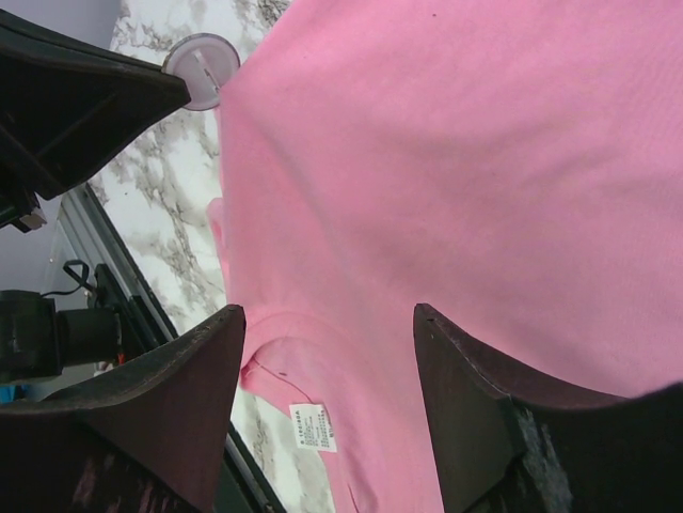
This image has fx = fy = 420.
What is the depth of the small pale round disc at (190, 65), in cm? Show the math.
Physical size ≈ 3.2 cm
Edges: (168, 53), (223, 84)
Size in the image = sqrt((223 - 168)^2 + (84 - 53)^2) = 63 px
Depth = focal length * physical size / size in the image = 420 * 3.2 / 63 = 21.3 cm
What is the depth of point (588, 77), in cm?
17.9
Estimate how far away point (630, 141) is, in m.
0.169
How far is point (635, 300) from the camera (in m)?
0.168
